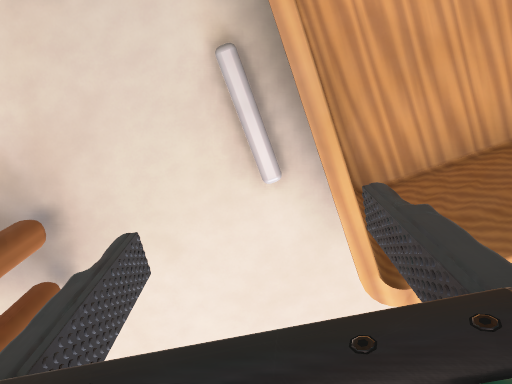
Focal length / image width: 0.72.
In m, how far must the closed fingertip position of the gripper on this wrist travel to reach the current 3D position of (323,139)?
0.165

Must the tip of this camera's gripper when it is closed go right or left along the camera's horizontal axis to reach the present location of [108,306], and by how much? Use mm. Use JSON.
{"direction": "left", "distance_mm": 55}

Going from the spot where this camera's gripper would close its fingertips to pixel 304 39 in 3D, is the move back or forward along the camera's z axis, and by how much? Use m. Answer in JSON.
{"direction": "forward", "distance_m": 0.116}

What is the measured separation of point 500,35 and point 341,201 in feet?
1.187

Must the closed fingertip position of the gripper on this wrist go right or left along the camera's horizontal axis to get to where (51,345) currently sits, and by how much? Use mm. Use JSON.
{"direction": "left", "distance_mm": 57}

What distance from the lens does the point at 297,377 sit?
2.38 inches

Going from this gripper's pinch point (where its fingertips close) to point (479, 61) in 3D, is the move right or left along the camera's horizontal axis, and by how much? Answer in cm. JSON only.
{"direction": "right", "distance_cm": 30.3}

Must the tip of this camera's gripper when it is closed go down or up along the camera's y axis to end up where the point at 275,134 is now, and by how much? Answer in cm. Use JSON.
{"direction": "up", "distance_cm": 10.3}

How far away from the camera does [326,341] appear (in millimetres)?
67

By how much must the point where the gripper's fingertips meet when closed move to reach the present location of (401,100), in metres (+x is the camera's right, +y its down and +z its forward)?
(0.204, -0.147, 0.334)

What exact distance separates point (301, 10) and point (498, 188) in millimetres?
332

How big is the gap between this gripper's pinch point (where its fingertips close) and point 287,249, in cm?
41.8

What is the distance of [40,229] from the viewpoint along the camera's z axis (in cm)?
52.3

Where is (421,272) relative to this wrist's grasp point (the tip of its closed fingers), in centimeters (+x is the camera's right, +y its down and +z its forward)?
(5.4, 0.6, -6.8)

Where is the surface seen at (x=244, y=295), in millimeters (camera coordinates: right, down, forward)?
(-19, 171, 618)

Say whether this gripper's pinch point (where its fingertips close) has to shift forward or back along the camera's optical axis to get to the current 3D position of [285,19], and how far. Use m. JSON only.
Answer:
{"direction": "forward", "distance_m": 0.112}

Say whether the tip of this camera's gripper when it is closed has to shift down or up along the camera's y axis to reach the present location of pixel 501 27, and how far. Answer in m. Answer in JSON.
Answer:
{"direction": "up", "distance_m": 0.236}

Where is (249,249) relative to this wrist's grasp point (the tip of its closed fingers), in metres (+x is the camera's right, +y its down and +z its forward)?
(-0.009, 0.072, 0.409)

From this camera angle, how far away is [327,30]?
1.623 ft

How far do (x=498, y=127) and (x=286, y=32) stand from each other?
0.394 metres
